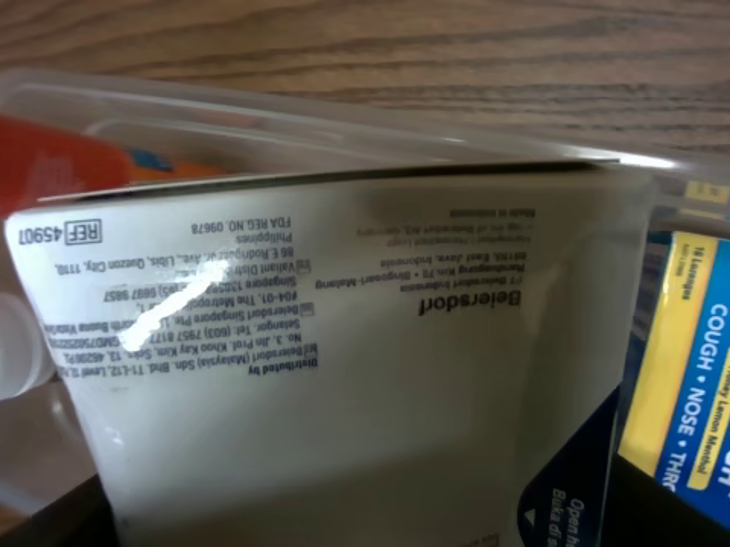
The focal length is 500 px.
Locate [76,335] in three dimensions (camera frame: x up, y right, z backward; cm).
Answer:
(-0.8, -3.6, -6.1)

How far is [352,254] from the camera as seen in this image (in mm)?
61

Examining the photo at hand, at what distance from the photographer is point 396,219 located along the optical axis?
0.198ft

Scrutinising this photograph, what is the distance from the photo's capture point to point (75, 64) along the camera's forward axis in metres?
0.254

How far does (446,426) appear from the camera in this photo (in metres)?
0.068

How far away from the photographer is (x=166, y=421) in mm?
64

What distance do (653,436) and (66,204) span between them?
17.4 centimetres

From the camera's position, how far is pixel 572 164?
64 mm

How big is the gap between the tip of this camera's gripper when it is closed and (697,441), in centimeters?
12.1

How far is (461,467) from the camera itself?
0.070 meters

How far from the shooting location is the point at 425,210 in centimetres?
6.0

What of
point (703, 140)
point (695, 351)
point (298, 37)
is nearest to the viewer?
point (695, 351)

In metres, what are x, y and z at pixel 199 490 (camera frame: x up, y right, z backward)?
(-0.030, -0.022, -0.067)

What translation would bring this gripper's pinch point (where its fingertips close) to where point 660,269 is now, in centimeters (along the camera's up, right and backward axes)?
(3.6, 9.5, -6.3)

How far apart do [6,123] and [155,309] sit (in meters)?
0.101

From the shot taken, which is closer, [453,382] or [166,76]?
[453,382]

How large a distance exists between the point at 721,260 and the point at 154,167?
187 mm

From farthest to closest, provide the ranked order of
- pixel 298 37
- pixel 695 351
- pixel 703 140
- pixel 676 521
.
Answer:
1. pixel 298 37
2. pixel 703 140
3. pixel 695 351
4. pixel 676 521

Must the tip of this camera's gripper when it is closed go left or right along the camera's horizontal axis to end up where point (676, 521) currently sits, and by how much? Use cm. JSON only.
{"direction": "right", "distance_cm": 3.6}

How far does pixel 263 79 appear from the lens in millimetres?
227

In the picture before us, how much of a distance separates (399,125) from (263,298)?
167 mm

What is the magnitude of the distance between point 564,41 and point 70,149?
0.180 m

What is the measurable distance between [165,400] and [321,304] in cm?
2.4

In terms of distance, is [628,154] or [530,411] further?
[628,154]

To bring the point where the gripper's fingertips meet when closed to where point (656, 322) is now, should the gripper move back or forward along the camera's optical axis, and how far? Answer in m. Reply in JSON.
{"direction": "forward", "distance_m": 0.061}

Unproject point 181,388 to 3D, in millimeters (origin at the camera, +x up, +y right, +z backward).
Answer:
(-15, -23, -63)
